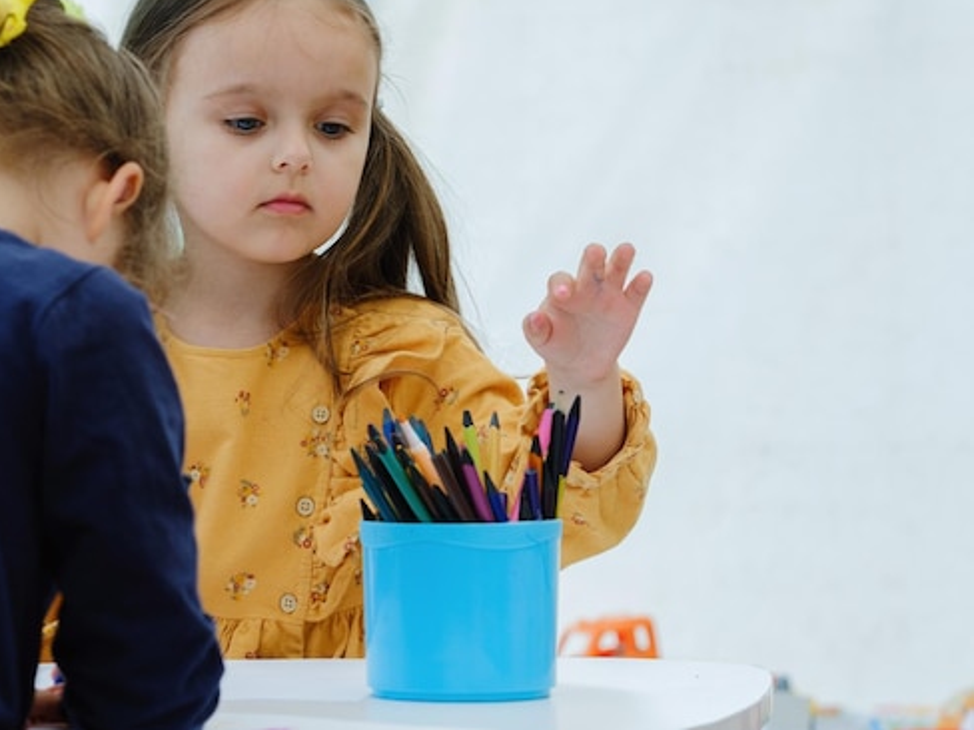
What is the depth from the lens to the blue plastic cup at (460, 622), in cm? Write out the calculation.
Edges: (364, 611), (556, 611)
Physical size parallel to the image plane ≈ 8.4 cm
Size in pixels = 556 - 364 = 192 px
Focal length ≈ 5330 px
Depth = focal length · physical size / size in pixels = 5330 · 8.4 / 192 = 233.2 cm
